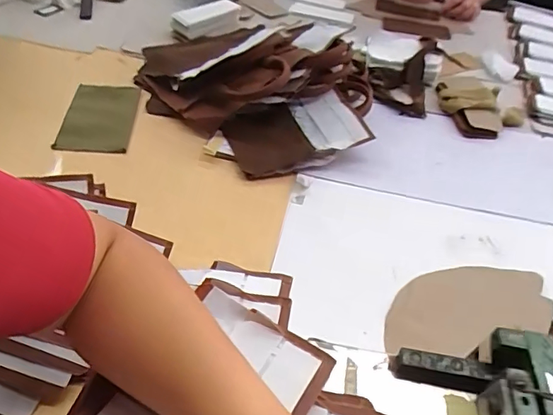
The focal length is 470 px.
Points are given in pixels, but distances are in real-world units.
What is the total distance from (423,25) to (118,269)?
1.15 metres

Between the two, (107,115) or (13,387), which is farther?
(107,115)

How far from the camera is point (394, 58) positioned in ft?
3.15

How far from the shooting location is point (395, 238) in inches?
26.47

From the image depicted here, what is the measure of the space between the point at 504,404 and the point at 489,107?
26.74 inches

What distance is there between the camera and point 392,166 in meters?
0.79

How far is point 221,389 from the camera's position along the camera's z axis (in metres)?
0.27

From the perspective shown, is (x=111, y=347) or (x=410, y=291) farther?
(x=410, y=291)

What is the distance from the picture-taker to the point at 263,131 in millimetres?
773

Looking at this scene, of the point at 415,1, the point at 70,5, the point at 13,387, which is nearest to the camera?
the point at 13,387

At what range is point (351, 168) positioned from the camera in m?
0.77

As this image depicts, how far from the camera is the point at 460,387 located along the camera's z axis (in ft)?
1.16

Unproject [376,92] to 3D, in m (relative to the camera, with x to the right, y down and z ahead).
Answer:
(0.203, -0.233, 0.952)

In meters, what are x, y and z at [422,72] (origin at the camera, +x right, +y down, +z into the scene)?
(0.299, -0.276, 0.962)

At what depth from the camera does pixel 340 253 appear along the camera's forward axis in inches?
26.06

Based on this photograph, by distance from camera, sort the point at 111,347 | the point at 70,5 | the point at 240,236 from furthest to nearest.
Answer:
1. the point at 70,5
2. the point at 240,236
3. the point at 111,347

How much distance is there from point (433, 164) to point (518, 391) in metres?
0.53

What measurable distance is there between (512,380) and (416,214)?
387 millimetres

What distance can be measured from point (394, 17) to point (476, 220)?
734 mm

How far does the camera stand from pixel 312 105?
32.96 inches

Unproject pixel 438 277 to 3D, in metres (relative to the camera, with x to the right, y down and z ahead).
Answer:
(0.210, 0.091, 0.609)

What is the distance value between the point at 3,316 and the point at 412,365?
278 millimetres
